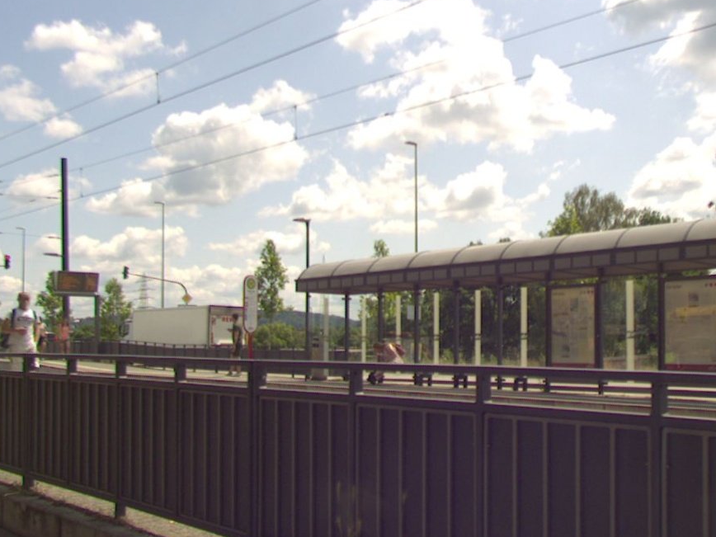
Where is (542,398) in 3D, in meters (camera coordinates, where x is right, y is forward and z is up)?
(3.53, 15.38, -2.41)

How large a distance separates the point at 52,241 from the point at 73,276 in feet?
9.72

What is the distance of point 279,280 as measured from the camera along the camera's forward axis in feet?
191

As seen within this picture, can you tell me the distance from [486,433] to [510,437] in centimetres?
73

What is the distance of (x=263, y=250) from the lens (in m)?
58.9

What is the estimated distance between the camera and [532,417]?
14.1m

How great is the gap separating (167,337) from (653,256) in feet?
134

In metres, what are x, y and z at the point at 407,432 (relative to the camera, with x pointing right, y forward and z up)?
(0.81, 13.14, -2.58)

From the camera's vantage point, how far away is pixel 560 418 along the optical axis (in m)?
13.6

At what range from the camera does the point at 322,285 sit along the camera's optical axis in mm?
21125

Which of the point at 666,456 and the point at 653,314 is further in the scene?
the point at 653,314

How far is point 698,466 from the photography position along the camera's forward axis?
9.34 meters

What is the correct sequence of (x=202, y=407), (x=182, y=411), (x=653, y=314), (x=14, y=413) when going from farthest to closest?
(x=202, y=407) > (x=182, y=411) > (x=653, y=314) > (x=14, y=413)

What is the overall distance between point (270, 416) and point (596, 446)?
26.8 feet

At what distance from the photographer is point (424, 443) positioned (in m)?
12.3

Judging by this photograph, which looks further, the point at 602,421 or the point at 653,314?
the point at 653,314

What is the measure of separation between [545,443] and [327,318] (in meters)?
10.9

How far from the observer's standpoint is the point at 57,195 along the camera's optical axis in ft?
121

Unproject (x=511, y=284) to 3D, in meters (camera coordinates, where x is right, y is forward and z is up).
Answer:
(3.57, 18.83, -0.36)

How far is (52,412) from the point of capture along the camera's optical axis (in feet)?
18.2

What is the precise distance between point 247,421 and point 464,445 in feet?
18.5

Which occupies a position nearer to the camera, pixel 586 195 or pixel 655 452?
pixel 655 452

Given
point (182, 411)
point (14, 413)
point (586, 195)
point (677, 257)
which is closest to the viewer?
point (14, 413)
